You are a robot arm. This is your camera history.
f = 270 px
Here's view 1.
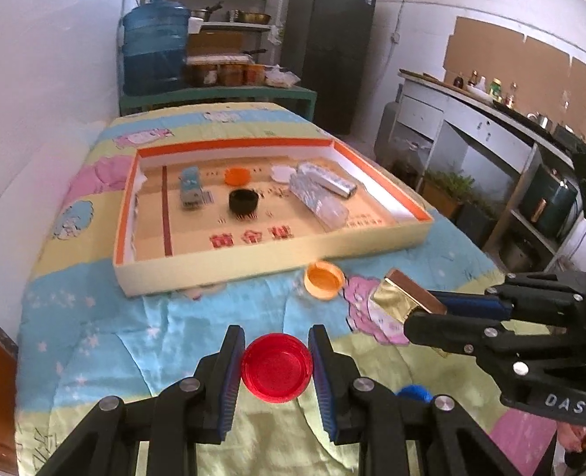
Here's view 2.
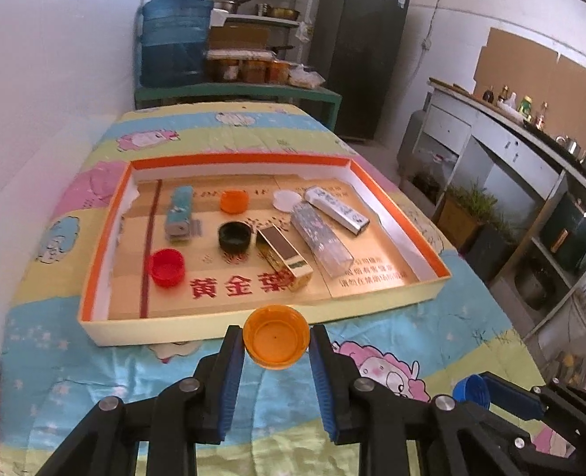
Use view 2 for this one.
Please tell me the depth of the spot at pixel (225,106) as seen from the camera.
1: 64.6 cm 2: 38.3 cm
1
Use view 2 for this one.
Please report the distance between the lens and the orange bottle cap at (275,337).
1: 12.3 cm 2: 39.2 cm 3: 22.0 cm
1
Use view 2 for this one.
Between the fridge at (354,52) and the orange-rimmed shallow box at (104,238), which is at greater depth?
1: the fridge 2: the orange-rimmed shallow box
1
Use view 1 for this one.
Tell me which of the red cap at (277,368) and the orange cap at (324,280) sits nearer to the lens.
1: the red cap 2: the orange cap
1
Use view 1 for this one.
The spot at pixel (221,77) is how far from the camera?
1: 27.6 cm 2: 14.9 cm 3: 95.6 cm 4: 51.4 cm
3
